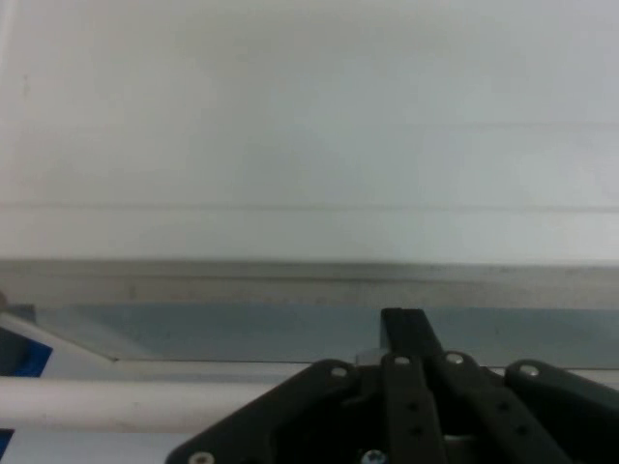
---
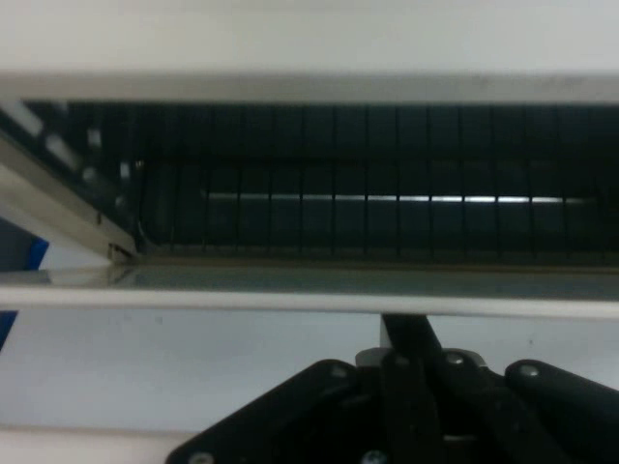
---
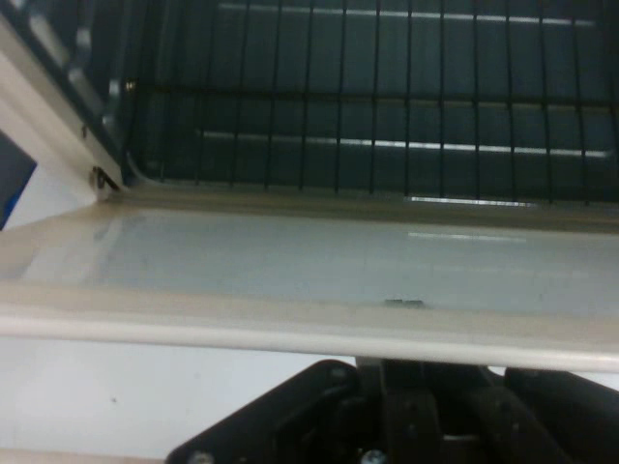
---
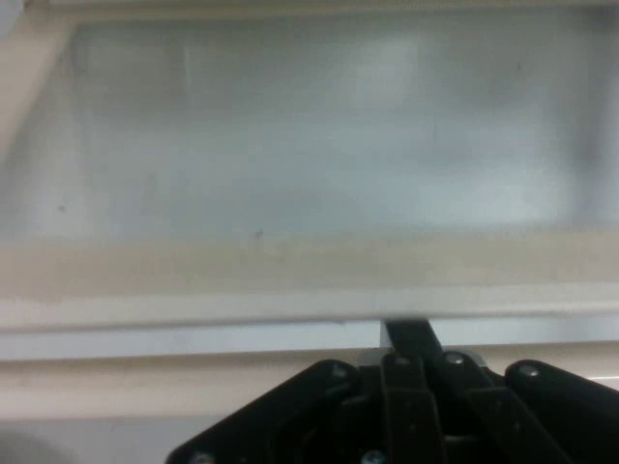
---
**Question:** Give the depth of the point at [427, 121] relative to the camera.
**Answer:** Approx. 35.5 cm.

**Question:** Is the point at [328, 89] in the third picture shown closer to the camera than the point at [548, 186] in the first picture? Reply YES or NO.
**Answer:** NO.

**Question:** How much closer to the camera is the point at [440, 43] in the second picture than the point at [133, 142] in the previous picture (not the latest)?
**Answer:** 20.6 cm.

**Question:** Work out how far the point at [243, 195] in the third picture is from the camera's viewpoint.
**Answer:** Approx. 37.9 cm.

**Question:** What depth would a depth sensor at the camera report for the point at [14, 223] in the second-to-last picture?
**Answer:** Approx. 42.2 cm.

